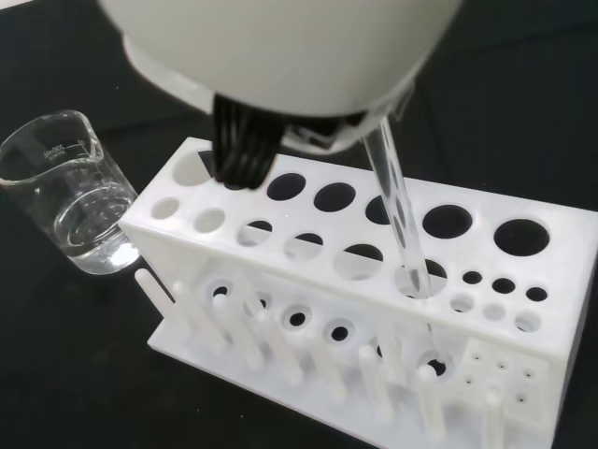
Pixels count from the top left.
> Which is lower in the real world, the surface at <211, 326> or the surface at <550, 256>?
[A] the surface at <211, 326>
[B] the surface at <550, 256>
[A]
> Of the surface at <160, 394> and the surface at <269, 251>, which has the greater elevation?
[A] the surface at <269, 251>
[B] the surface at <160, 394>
[A]
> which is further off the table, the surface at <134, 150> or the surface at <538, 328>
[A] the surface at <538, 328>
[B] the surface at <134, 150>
[A]
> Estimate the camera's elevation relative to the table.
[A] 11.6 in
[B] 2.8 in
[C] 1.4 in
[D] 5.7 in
[A]
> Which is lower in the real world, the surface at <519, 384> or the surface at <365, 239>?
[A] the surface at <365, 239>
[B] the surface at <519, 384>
[B]
